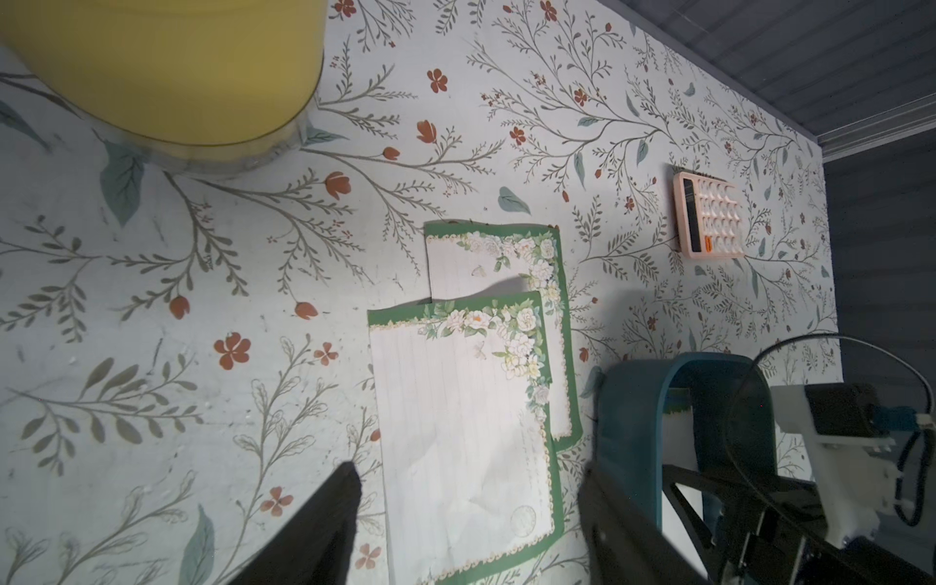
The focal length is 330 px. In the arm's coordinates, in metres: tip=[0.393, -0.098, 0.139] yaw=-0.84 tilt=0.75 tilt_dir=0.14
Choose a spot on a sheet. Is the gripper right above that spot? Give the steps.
Sheet: at (459, 354)
Spot straight below the gripper: (377, 406)
Error right in the image ≈ 0.054 m
Error up in the image ≈ 0.028 m
Image right, in the arm's axes = (cos(yaw), sin(yaw)) = (cos(-0.84), sin(-0.84)) = (0.667, -0.745)
Image up, in the arm's axes = (-sin(yaw), cos(yaw)) = (0.745, 0.667)
Move = error right × image right + error up × image up = 0.054 × (0.667, -0.745) + 0.028 × (0.745, 0.667) = (0.057, -0.022) m
Target = tip + move = (0.393, -0.098) + (0.057, -0.022) = (0.450, -0.120) m
Length of the move = √(0.057² + (-0.022)²) = 0.061 m
Lined up (within 0.02 m)? 0.061 ≥ 0.02, so no
